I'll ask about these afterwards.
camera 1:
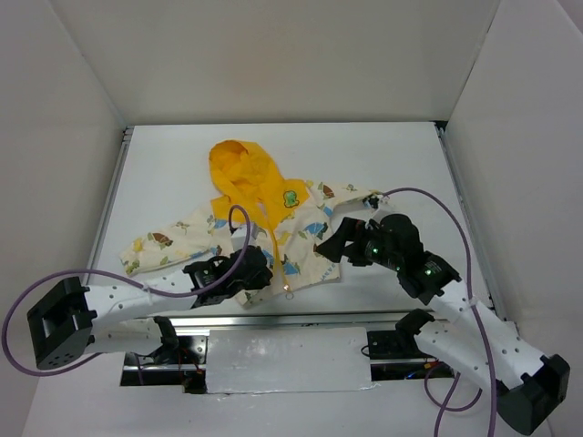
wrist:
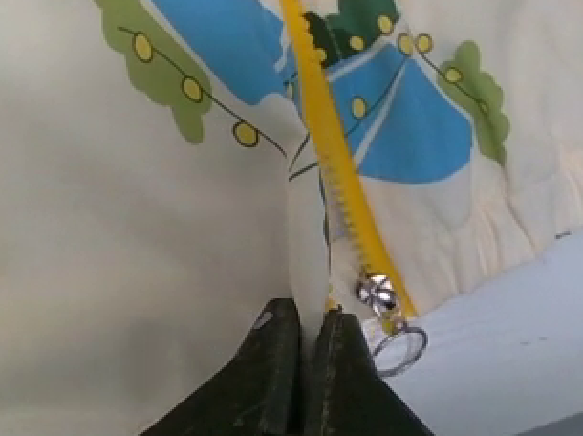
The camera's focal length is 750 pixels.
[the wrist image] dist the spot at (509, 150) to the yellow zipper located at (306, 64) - 3 in
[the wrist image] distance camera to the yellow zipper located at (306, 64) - 8 in
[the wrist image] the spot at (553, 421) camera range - 10 in
